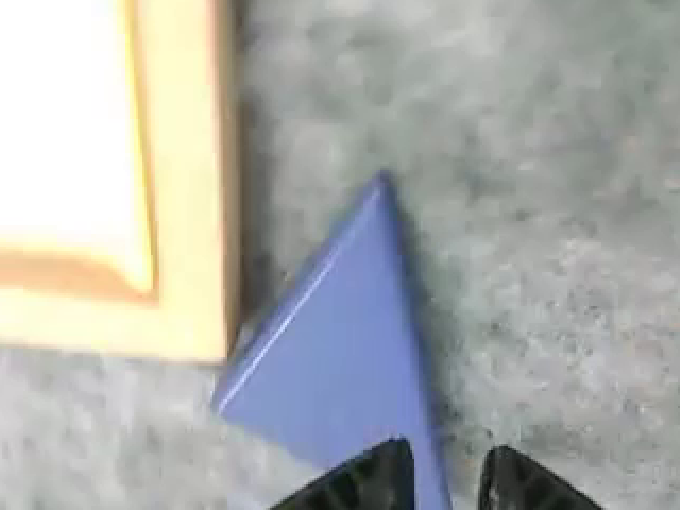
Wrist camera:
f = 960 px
Query: Find the depth of the dark blue triangle at (336, 347).
Result: 14.9 centimetres
Query: I want to know how far the dark blue triangle at (336, 347) is from pixel (324, 453).
Result: 2.1 centimetres
Query: farther from camera: pixel (192, 258) than pixel (120, 396)? (Y/N)
Result: N
Query: Find which of pixel (372, 474) and pixel (324, 453) lies farther from the camera.
Result: Pixel (324, 453)
Query: Report the depth value at pixel (392, 105).
Result: 13.7 centimetres
Query: Pixel (213, 196): more than 6 centimetres from the lens or not? (Y/N)
Result: Y
Query: Let me know whether pixel (202, 211) is farther from the camera than 20 centimetres. (Y/N)
Result: N
Query: Tell me the distance between pixel (192, 258) and pixel (120, 396).
Result: 4.0 centimetres
